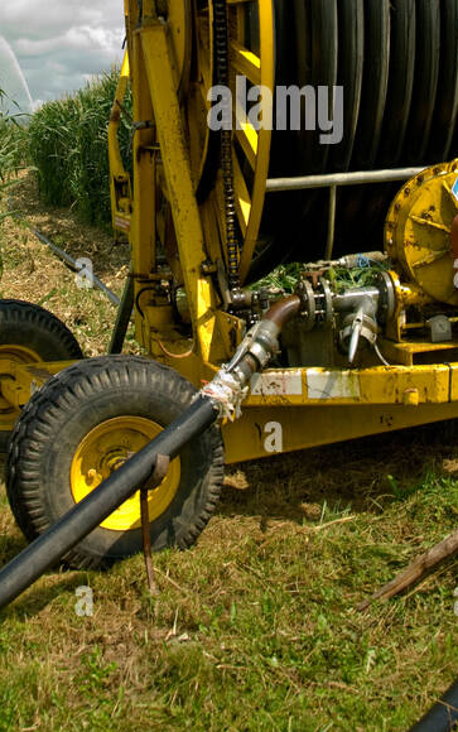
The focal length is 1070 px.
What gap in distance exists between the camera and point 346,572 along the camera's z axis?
13.5 feet

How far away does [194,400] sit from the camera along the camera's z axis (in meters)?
3.92

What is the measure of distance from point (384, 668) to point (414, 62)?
2.47 m

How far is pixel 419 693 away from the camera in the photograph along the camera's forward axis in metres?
3.32

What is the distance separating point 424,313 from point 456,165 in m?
0.65

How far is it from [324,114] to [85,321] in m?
5.48

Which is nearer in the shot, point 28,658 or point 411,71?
point 28,658

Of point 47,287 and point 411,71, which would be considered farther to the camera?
point 47,287

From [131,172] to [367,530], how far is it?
2506 millimetres

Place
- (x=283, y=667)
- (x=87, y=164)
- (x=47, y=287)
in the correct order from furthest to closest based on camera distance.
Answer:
(x=87, y=164), (x=47, y=287), (x=283, y=667)

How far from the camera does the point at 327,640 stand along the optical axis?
3629 millimetres

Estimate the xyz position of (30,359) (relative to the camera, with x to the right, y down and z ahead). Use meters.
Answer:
(-1.05, -0.05, 5.81)

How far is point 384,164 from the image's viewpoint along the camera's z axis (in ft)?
15.5

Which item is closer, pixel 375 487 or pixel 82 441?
pixel 82 441

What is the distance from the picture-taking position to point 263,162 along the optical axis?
426 centimetres

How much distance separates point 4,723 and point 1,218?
22.3 feet

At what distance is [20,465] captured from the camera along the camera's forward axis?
4.03m

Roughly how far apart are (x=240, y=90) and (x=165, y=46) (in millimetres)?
631

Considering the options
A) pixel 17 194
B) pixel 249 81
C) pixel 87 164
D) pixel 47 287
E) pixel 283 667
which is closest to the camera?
pixel 283 667

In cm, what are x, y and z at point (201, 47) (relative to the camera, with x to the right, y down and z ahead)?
(-14, -152, 497)

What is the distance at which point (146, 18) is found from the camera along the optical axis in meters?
5.19

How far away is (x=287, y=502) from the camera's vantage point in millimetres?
5007

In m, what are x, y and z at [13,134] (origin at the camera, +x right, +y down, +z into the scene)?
(-2.05, -2.19, 10.02)
